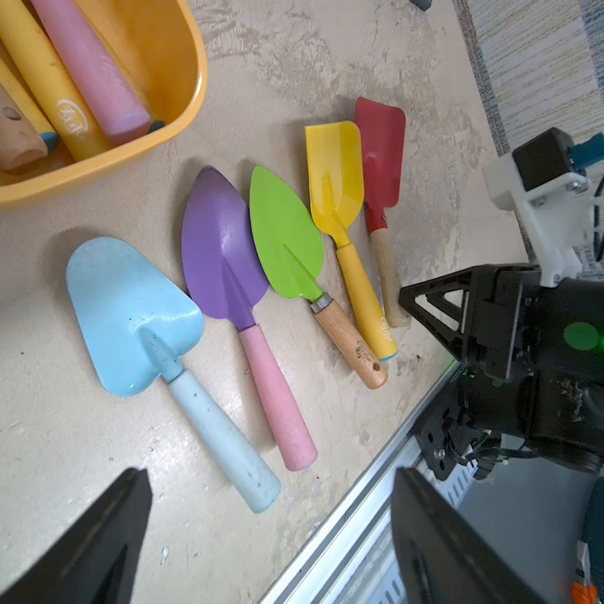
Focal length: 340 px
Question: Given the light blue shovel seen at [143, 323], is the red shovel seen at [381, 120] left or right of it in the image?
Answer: Right.

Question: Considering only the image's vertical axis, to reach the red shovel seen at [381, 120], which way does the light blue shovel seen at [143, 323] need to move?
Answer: Up.

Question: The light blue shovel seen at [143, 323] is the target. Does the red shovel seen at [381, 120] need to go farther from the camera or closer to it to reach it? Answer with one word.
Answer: Closer.

